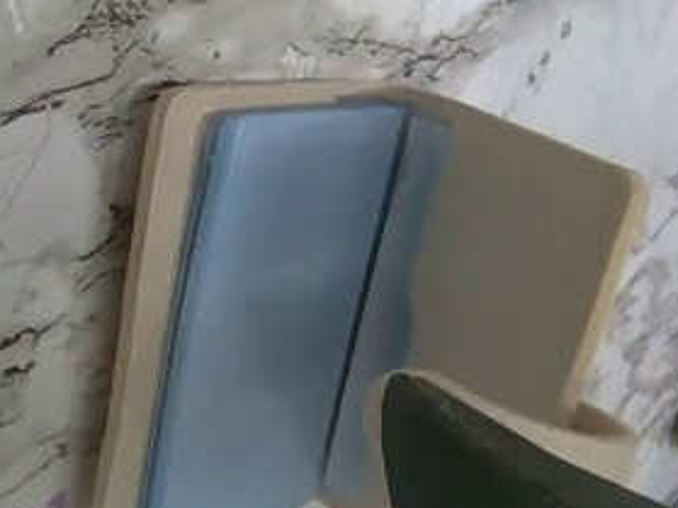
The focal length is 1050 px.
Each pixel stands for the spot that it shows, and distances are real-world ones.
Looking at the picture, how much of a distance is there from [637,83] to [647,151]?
0.125ft

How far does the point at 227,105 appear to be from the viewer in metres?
0.19

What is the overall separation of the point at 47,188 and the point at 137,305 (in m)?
0.03

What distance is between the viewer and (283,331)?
8.61 inches

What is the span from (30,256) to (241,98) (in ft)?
0.16

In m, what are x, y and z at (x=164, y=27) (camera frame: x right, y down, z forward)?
(-0.031, -0.039, 0.182)

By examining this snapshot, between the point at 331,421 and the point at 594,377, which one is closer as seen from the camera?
the point at 331,421

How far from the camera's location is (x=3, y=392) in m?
0.18

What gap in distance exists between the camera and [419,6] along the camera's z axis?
24.6 cm

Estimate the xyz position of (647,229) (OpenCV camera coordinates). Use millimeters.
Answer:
(113, -9, 430)

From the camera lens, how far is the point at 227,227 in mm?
196

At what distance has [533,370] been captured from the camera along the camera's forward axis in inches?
8.45

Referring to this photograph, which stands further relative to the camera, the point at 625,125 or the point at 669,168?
the point at 669,168

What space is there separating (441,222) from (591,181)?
35 millimetres

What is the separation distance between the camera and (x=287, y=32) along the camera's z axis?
211 millimetres

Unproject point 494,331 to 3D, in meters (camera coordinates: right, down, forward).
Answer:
(0.030, 0.016, 0.222)

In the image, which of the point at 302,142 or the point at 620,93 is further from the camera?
the point at 620,93

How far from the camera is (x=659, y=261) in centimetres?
45.4

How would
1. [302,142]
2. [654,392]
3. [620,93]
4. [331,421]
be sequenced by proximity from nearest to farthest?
[302,142], [331,421], [620,93], [654,392]

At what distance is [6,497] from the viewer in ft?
0.62

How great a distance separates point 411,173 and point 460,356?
0.04 m

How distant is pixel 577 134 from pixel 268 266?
6.49 inches

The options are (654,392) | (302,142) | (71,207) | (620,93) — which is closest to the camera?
(71,207)
